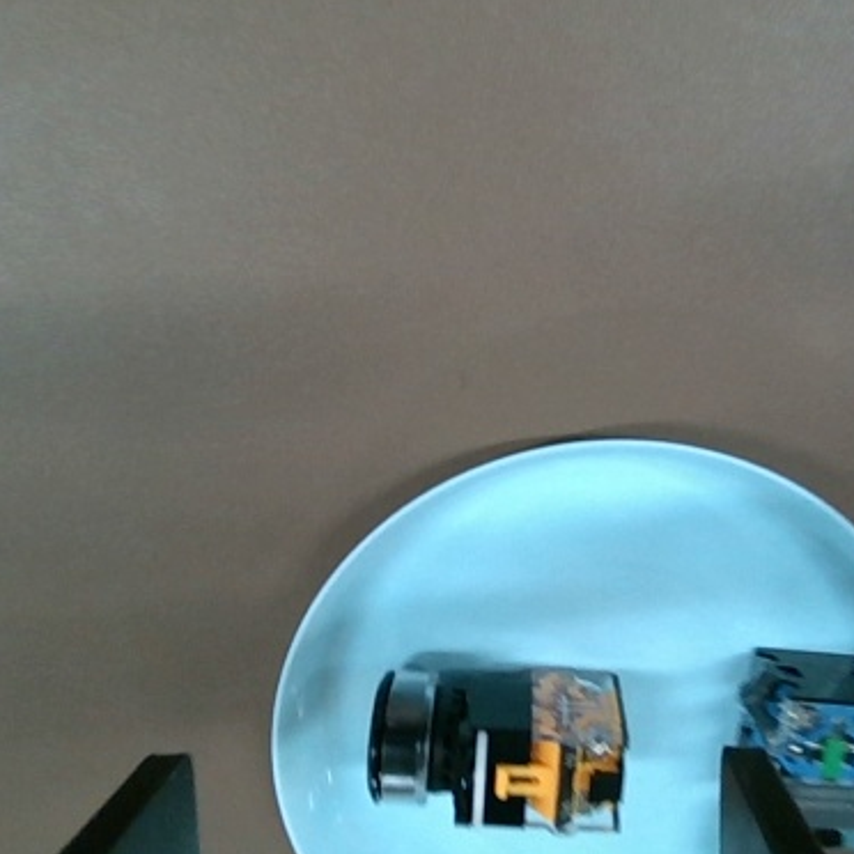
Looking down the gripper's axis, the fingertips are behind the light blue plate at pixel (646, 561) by 0.084 meters.
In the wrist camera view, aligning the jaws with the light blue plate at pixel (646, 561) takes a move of 0.045 meters to the right and 0.019 meters up.
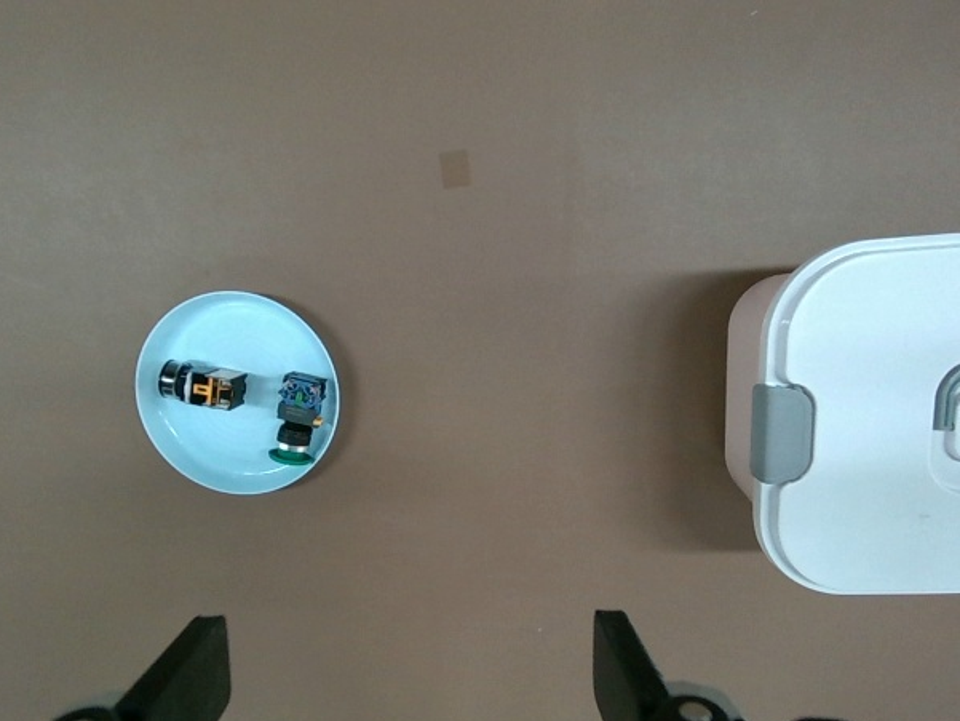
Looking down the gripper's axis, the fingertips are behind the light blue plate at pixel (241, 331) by 0.396 meters.
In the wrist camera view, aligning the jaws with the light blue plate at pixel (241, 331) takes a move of 0.180 meters to the left and 0.080 meters up.
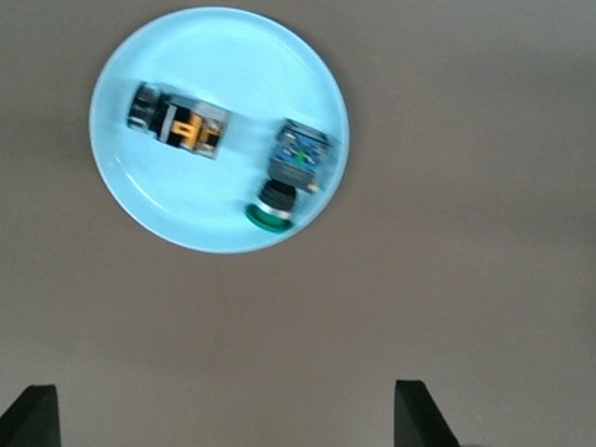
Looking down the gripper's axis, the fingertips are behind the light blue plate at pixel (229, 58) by 0.251 meters.
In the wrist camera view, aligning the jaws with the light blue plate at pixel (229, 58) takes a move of 0.016 meters to the left and 0.126 meters up.
